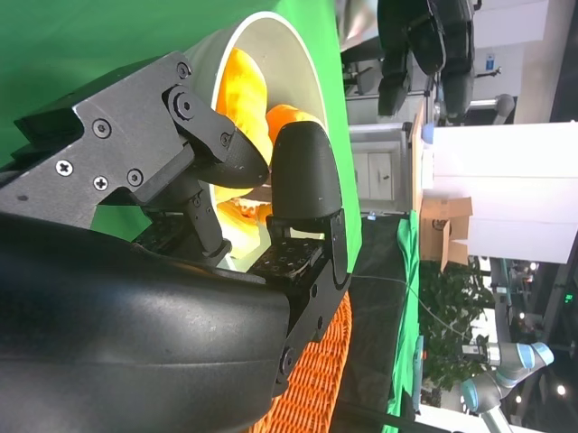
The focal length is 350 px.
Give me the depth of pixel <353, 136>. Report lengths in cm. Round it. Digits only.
222
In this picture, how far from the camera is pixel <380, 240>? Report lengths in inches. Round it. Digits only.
52
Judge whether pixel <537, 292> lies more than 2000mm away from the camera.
Yes.
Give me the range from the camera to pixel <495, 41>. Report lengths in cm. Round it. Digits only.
385
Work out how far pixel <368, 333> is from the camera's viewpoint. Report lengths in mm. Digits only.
1033
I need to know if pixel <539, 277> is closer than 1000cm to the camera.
Yes.
